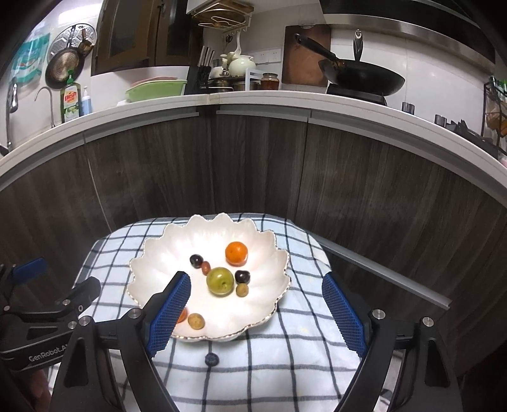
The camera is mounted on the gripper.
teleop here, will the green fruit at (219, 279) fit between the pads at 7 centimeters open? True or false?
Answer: true
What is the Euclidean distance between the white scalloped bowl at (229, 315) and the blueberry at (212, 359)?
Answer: 8.6 centimeters
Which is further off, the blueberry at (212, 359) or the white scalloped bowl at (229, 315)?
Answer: the white scalloped bowl
